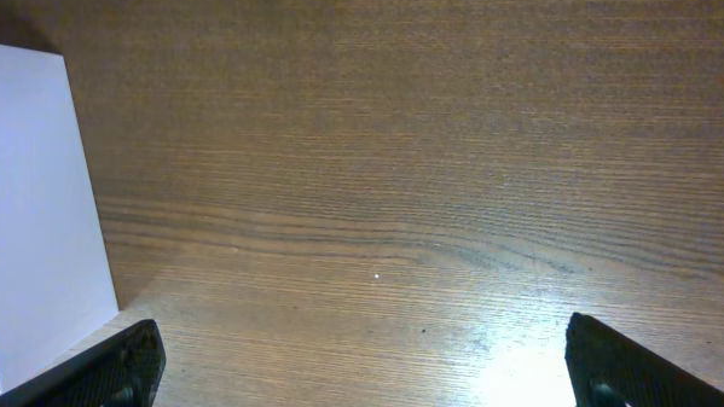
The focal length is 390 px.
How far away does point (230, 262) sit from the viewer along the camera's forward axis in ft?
0.903

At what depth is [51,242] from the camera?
0.781 ft

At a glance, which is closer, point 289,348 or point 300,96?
point 300,96

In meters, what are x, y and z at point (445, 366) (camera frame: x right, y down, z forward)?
(0.058, 0.113, 0.274)

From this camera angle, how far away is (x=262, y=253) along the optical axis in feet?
0.889

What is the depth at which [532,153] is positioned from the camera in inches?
9.37

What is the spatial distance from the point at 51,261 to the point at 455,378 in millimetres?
275

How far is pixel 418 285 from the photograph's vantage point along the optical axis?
10.38 inches

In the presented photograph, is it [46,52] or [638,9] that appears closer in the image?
[638,9]

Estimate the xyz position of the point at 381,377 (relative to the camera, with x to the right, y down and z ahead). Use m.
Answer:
(0.014, 0.124, 0.282)

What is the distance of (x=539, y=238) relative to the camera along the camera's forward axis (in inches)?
9.78

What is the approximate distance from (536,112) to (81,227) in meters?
0.305

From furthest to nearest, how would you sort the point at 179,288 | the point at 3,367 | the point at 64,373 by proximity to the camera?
the point at 179,288
the point at 3,367
the point at 64,373

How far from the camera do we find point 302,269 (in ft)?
0.888

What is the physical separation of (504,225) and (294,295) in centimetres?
14.9

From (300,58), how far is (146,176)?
5.34 inches

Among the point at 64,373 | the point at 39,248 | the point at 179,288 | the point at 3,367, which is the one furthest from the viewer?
the point at 179,288

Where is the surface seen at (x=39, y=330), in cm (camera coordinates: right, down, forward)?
(-19.3, 7.6, 22.8)

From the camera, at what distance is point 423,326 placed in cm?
27.0

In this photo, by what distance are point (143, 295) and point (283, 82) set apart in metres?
0.190

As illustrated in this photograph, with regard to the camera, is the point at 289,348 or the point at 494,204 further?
the point at 289,348

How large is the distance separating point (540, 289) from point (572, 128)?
0.335 ft

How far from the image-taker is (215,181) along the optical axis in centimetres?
26.3
